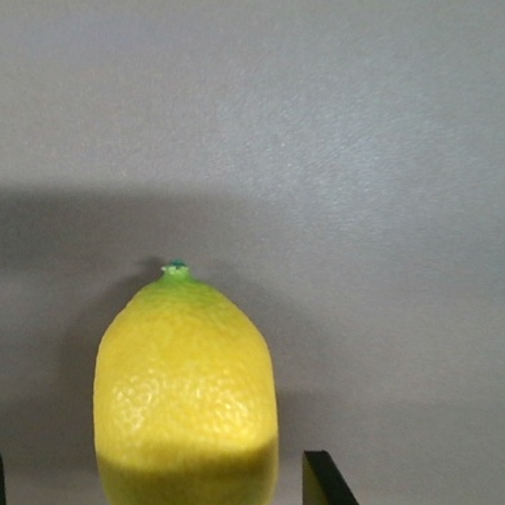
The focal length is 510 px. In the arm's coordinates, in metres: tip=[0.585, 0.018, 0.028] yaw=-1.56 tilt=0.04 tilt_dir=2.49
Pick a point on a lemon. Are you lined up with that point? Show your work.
Lemon: at (186, 417)
Where the gripper would land: (154, 459)
Gap right in the picture: about 0.011 m
Gap up in the picture: about 0.025 m
Picture right, in the arm's axes = (cos(yaw), sin(yaw)) = (cos(-1.56), sin(-1.56)) = (0.011, -1.000)
Picture up, in the arm's axes = (-sin(yaw), cos(yaw)) = (1.000, 0.011)
Move = gap right * picture right + gap up * picture up = 0.011 * (0.011, -1.000) + 0.025 * (1.000, 0.011) = (0.025, -0.011) m
Goal = tip + move = (0.585, 0.018) + (0.025, -0.011) = (0.610, 0.007) m
Length of the move = sqrt(0.025^2 + (-0.011)^2) = 0.027 m
Lined up (within 0.02 m)? 0.027 >= 0.02, so no
